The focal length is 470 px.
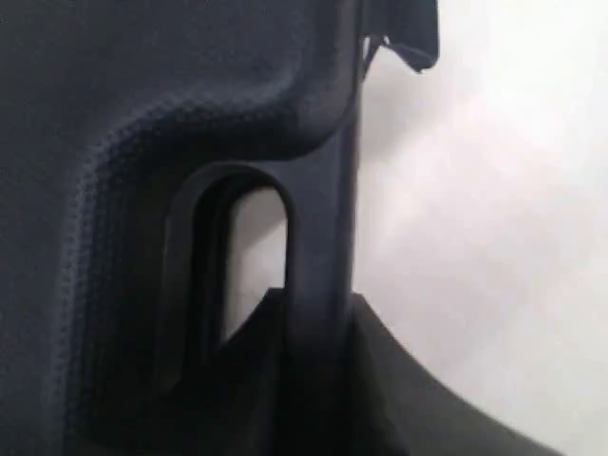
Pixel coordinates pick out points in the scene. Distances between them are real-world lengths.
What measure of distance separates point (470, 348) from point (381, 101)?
99 millimetres

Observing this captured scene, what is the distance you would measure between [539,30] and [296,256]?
0.506 ft

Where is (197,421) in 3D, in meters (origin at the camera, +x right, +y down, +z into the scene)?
(-0.013, 0.027, 0.060)

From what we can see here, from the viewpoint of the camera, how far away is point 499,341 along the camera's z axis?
175mm

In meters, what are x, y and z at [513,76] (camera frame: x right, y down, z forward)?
(0.083, -0.052, 0.186)

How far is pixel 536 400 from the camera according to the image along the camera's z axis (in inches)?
6.82

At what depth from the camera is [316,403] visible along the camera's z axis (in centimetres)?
9.5

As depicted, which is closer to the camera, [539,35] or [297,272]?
[297,272]

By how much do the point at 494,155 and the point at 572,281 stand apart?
0.182 ft

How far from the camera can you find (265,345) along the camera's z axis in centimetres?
8.7

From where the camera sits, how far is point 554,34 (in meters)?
0.19

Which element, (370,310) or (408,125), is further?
(408,125)

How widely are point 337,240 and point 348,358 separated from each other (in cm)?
2.4

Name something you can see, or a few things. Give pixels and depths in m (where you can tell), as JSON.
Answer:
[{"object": "toolbox", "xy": [143, 95]}, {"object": "handle bar", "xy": [322, 218], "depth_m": 0.098}]

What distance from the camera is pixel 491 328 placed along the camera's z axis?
175mm

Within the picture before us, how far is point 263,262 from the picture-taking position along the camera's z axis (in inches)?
6.77

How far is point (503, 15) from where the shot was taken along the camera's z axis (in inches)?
7.41
